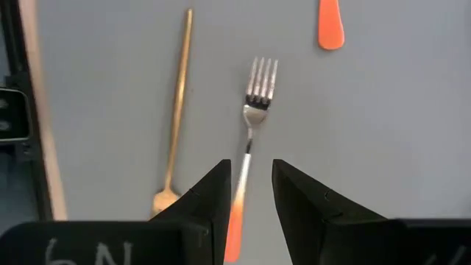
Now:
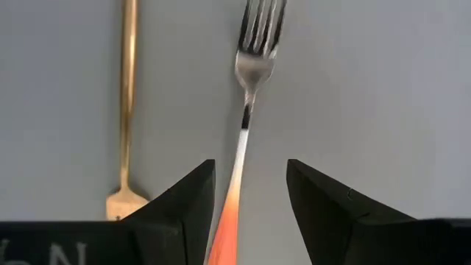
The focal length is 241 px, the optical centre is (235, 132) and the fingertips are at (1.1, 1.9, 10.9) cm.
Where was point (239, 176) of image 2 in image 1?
[244, 185]
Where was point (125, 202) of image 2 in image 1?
[166, 200]
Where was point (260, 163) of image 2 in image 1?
[258, 177]
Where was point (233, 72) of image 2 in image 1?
[242, 116]
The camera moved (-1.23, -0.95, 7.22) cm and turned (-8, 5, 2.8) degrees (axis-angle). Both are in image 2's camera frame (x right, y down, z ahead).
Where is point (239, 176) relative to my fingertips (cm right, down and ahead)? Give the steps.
Match in image 1: (244, 185)
Lens distortion: small
Corrected for the turn = (244, 185) rotated by (8, -5, -2.8) degrees = (225, 151)
Shift in y = 151 - 176 = -25 px
Pixels from centre = 151 - 132 = 19 px
Depth = (focal length * move down - pixels from centre * move ahead) / shift = (241 * (-0.95) - 19 * 7.22) / (-25) = (-228.95 - 137.18) / (-25) = -366.13 / (-25) = 14.6 cm
Right of the camera = (x - centre x) * depth / focal length = (239 - 235) * 14.6 / 241 = 0.2 cm
Down from the camera = (y - centre y) * depth / focal length = (176 - 132) * 14.6 / 241 = 2.7 cm
From the fingertips = (right, down, depth) - fingertips = (0.2, 2.7, 14.6) - (1.1, 1.9, 10.9) = (-0.9, 0.8, 3.7) cm
Between the fingers? no
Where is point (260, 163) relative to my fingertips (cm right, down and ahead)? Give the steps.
Match in image 1: (258, 177)
Lens distortion: small
Corrected for the turn = (258, 177) rotated by (8, -5, -2.8) degrees = (238, 142)
Shift in x = 238 - 260 = -22 px
Pixels from centre = 238 - 235 = 3 px
Depth = (focal length * move right - pixels from centre * move ahead) / shift = (241 * (-1.23) - 3 * 7.22) / (-22) = (-296.43 - 21.66) / (-22) = -318.09 / (-22) = 14.5 cm
Right of the camera = (x - centre x) * depth / focal length = (260 - 235) * 14.5 / 241 = 1.5 cm
Down from the camera = (y - centre y) * depth / focal length = (163 - 132) * 14.5 / 241 = 1.9 cm
From the fingertips = (right, down, depth) - fingertips = (1.5, 1.9, 14.5) - (1.1, 1.9, 10.9) = (0.4, 0.0, 3.6) cm
Between the fingers? no
